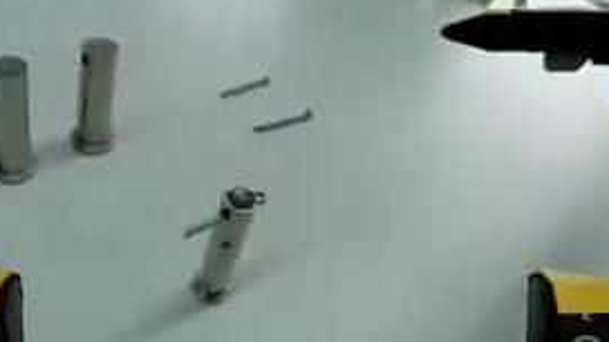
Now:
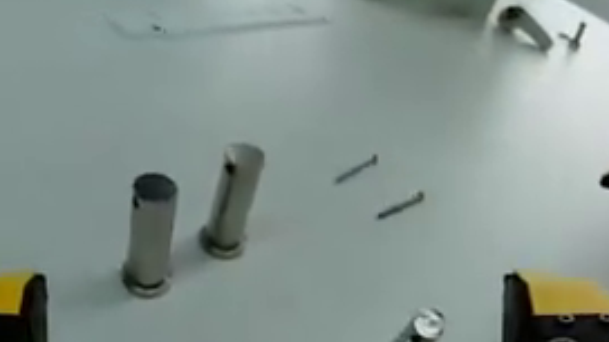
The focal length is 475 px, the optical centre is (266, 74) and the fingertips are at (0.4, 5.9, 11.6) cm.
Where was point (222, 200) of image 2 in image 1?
[84, 94]
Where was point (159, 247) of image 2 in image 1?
[17, 130]
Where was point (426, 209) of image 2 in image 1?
[311, 126]
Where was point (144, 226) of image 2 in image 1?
[1, 107]
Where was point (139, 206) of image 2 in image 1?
out of view
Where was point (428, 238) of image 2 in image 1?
[306, 150]
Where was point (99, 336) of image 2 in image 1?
out of view
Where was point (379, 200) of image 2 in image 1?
[261, 115]
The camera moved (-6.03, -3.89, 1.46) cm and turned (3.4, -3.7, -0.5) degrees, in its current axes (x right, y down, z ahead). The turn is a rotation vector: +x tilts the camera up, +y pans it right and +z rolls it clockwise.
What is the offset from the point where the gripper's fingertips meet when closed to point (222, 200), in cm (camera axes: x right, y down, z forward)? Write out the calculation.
In image 1: (84, 94)
Lens distortion: too large to triangulate
Depth ≈ 23.1 cm
Right of the camera ≈ -2.2 cm
Down from the camera ≈ 6.3 cm
From the fingertips = (right, down, depth) - fingertips = (-2.2, 6.3, 23.1) - (0.4, 5.9, 11.6) = (-2.6, 0.4, 11.5) cm
Would the fingertips close on that exact spot? no
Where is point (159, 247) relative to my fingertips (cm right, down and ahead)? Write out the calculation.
In image 1: (17, 130)
Lens distortion: too large to triangulate
Depth ≈ 19.9 cm
Right of the camera ≈ -4.8 cm
Down from the camera ≈ 7.8 cm
From the fingertips = (right, down, depth) - fingertips = (-4.8, 7.8, 19.9) - (0.4, 5.9, 11.6) = (-5.2, 1.9, 8.3) cm
Would the fingertips close on that exact spot? no
